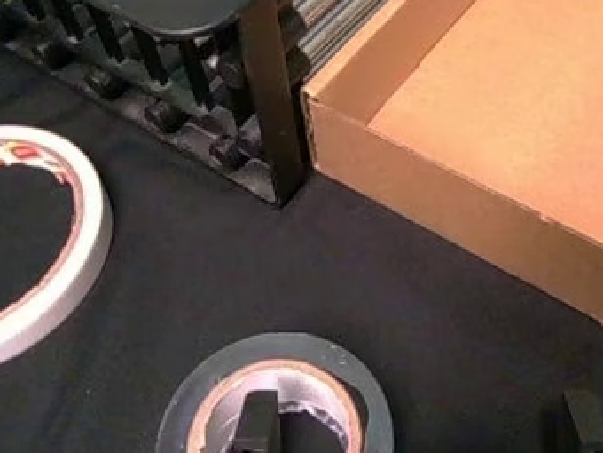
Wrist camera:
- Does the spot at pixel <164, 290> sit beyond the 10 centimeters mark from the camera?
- Yes
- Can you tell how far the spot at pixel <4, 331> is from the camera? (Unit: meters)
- It's 0.22 meters away.
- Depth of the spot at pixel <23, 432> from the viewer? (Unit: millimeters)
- Close to 213 millimeters.
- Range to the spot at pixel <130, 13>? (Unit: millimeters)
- It's 178 millimeters away.
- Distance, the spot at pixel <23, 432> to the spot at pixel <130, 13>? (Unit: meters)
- I'd say 0.12 meters.
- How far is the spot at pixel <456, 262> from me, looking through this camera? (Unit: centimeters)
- It's about 23 centimeters away.
